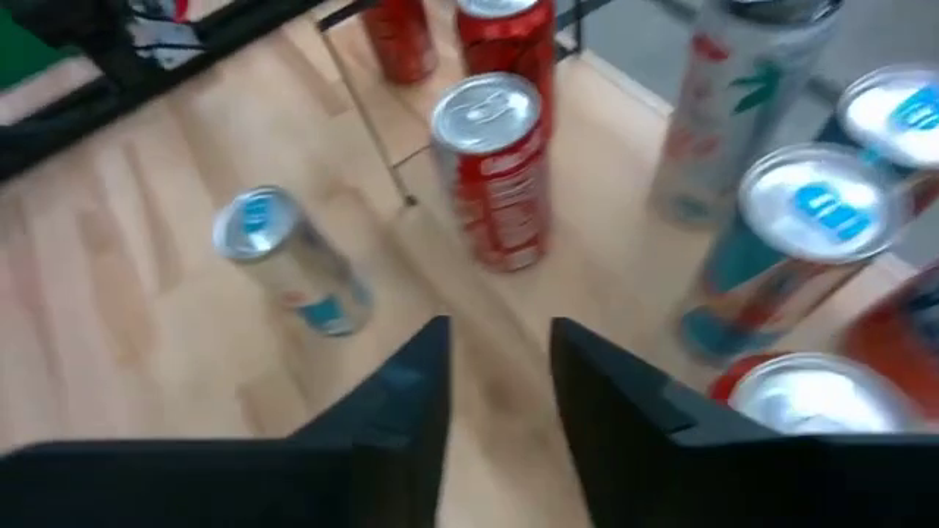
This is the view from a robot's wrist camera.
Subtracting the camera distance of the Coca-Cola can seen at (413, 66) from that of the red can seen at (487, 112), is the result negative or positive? negative
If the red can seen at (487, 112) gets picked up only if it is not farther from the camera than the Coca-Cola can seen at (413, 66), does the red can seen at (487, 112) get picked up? yes
